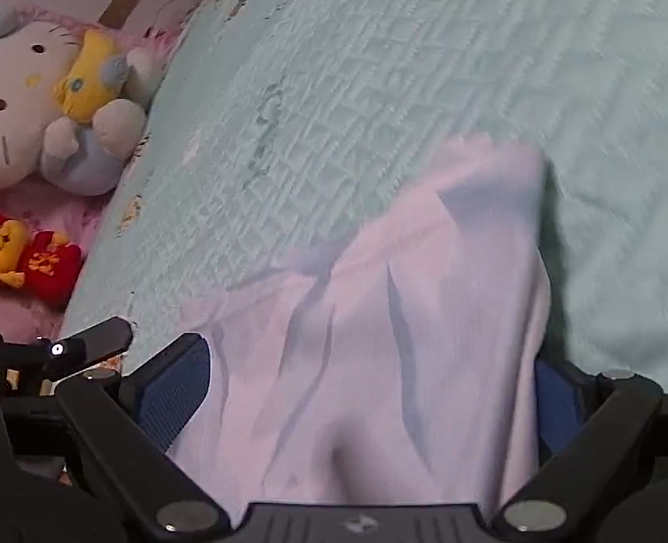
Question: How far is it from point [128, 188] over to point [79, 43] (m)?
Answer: 0.532

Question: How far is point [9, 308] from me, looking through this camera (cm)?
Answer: 117.7

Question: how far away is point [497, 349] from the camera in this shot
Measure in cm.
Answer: 14.1

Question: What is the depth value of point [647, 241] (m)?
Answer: 0.124

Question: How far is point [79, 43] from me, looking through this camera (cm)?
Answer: 127.2

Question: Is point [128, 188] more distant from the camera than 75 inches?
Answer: no

